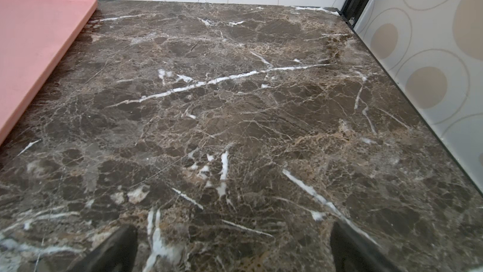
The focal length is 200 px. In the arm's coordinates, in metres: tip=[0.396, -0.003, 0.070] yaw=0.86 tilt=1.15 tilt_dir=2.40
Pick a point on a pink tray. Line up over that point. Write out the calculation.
Pink tray: at (15, 28)
Spot straight below the gripper: (225, 252)
Gap right in the picture: about -0.280 m
Gap up in the picture: about 0.232 m
Picture right, in the arm's axes = (cos(yaw), sin(yaw)) = (cos(0.86), sin(0.86)) = (0.652, 0.758)
Picture up, in the arm's axes = (-sin(yaw), cos(yaw)) = (-0.758, 0.652)
Move = gap right * picture right + gap up * picture up = -0.280 * (0.652, 0.758) + 0.232 * (-0.758, 0.652) = (-0.358, -0.061) m
Goal = tip + move = (0.396, -0.003) + (-0.358, -0.061) = (0.038, -0.064) m
Distance to move = sqrt((-0.358)^2 + (-0.061)^2) = 0.363 m
Lined up before moving (within 0.02 m)? 0.363 >= 0.02, so no
